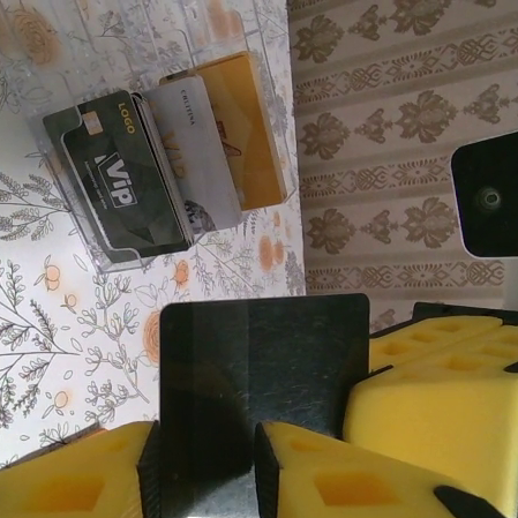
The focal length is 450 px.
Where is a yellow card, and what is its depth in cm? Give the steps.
Location: (249, 127)
Opposite edges: (205, 65), (253, 208)
Size in pixels = √((253 - 205)² + (208 - 65)²) = 151 px
Real size ≈ 8.6 cm
Depth = focal length · real size / size in pixels = 450 · 8.6 / 151 = 25.6 cm
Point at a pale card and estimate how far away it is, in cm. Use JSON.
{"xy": [197, 150], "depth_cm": 24.7}
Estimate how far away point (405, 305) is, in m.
0.623
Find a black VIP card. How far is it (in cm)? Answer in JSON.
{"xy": [122, 172], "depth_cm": 24.4}
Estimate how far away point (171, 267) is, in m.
0.344
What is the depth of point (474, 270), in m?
0.576
